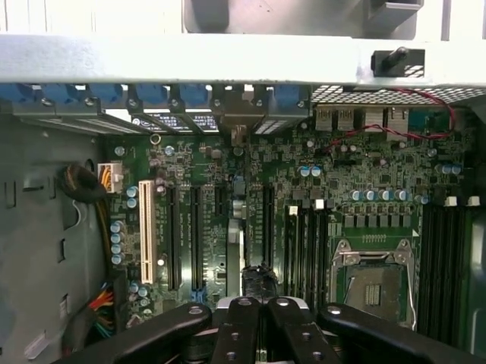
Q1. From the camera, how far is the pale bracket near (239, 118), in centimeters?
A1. It's about 15.3 cm away.

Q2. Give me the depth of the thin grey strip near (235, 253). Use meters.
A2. That's 0.193 m.

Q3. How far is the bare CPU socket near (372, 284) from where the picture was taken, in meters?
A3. 0.267 m, roughly.

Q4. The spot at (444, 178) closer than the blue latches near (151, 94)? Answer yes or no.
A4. no

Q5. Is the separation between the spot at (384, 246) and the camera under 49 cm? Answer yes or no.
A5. yes

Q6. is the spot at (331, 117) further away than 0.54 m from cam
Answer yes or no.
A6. no

